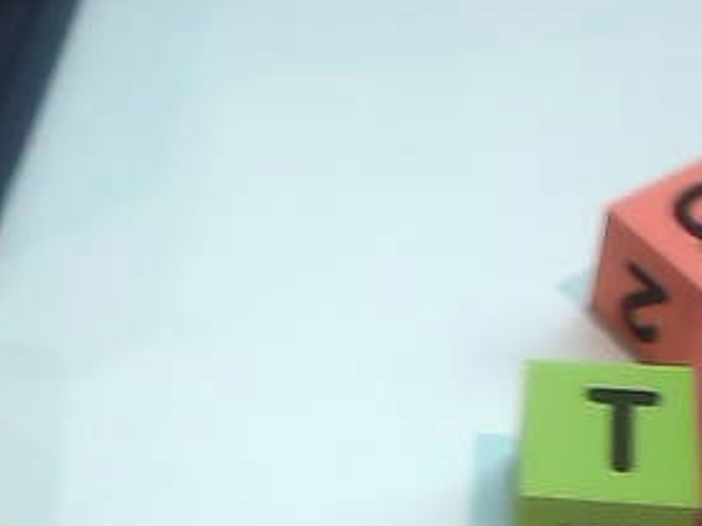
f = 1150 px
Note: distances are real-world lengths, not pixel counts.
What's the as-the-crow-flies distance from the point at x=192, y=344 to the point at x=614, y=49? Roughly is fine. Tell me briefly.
It's about 25 cm.
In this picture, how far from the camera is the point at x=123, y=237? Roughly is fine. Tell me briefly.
About 48 cm.
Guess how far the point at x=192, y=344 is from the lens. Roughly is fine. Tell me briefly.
Maybe 44 cm.
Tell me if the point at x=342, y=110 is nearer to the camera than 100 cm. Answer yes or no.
Yes
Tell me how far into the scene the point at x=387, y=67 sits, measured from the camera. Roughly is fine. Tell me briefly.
55 cm from the camera.
